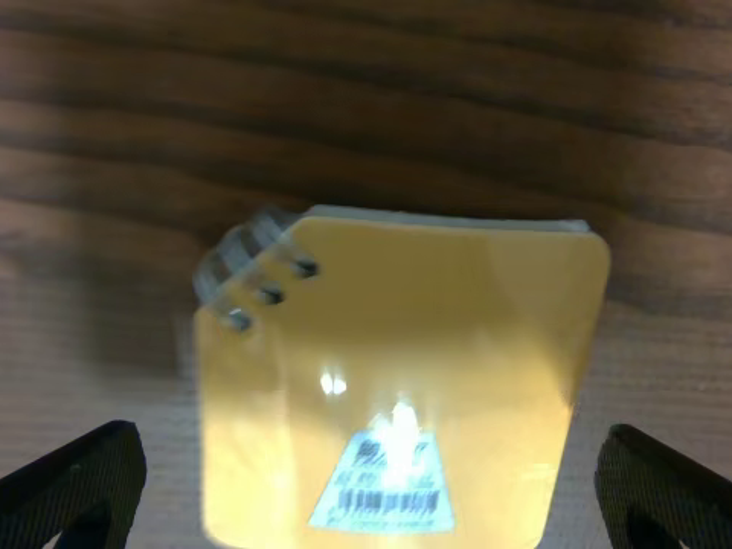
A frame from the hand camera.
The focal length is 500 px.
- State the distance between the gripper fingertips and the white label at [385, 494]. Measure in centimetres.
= 1.7
